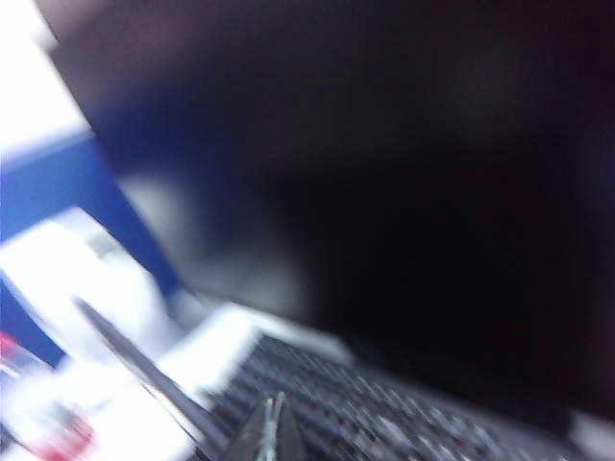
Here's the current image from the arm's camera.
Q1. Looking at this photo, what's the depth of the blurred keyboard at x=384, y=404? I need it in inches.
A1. Along the camera's viewing axis, the blurred keyboard at x=384, y=404 is 17.5 inches out.

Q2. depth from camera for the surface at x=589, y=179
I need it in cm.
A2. From the viewpoint of this photo, the surface at x=589, y=179 is 18.5 centimeters away.

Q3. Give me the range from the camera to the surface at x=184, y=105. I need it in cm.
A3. The depth of the surface at x=184, y=105 is 33.6 centimeters.

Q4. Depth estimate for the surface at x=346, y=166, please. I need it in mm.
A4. Relative to the camera, the surface at x=346, y=166 sits at a depth of 266 millimeters.

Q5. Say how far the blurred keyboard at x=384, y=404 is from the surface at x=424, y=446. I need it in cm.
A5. Between the blurred keyboard at x=384, y=404 and the surface at x=424, y=446, the distance is 5.9 centimeters.

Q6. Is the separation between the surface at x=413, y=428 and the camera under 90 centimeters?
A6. Yes

